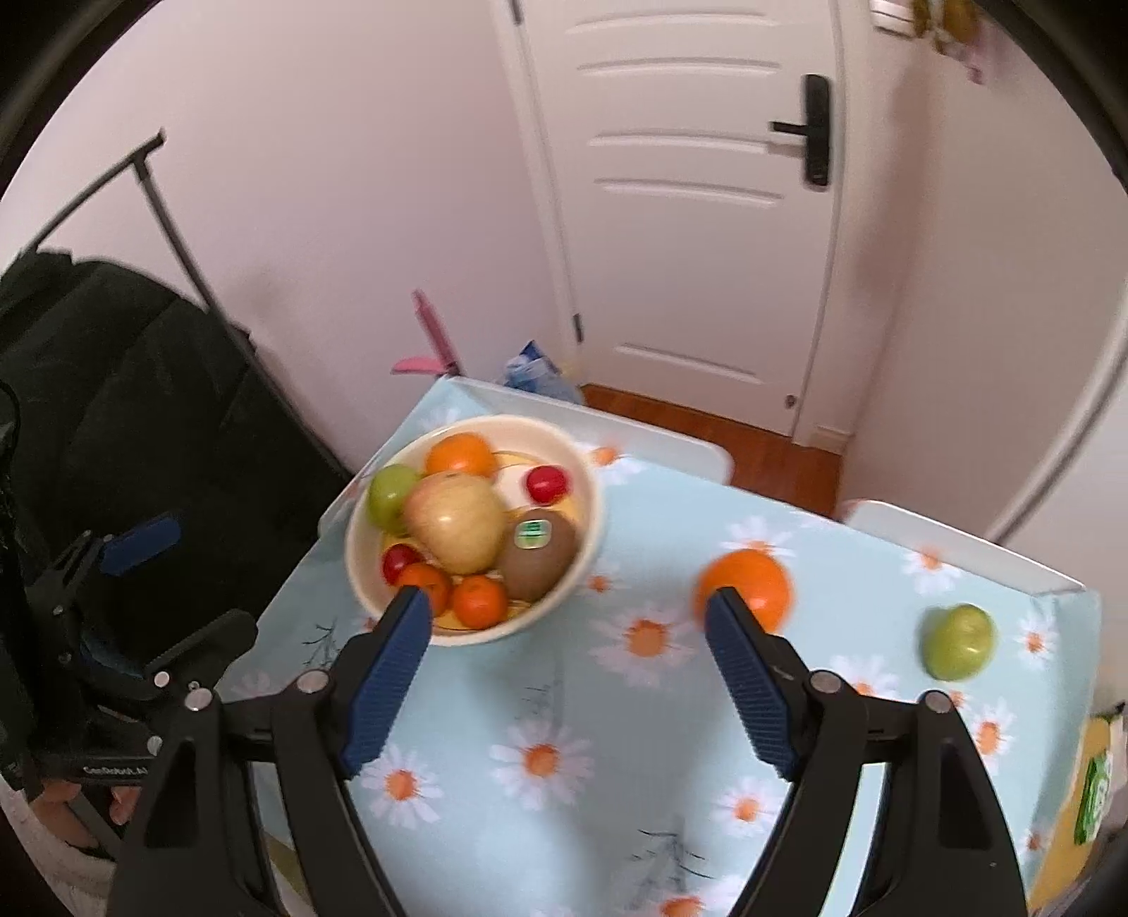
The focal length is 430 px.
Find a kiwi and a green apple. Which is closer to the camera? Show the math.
Kiwi: pixel (539, 554), depth ≈ 26.8 cm
Green apple: pixel (394, 491), depth ≈ 30.6 cm
Compare the depths: 26.8 < 30.6
Closer: kiwi
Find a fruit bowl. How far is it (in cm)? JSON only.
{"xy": [593, 525], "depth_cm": 28.4}
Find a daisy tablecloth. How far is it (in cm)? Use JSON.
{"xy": [600, 741], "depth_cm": 22.6}
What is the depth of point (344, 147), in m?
0.540
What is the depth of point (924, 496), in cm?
47.0
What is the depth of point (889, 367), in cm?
80.2
